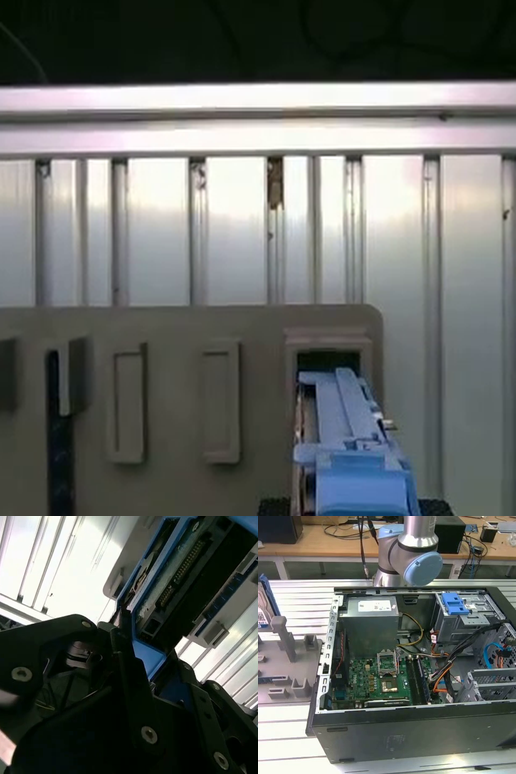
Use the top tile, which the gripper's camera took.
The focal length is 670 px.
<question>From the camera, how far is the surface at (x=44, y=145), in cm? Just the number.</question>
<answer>35.2</answer>
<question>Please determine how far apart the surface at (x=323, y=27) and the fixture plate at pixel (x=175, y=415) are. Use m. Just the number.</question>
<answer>0.988</answer>
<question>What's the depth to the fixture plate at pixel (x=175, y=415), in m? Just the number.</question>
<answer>0.334</answer>
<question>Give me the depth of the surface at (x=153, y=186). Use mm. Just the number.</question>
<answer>348</answer>
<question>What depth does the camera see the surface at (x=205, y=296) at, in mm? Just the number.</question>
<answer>345</answer>
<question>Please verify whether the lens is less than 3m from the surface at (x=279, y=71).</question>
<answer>Yes</answer>
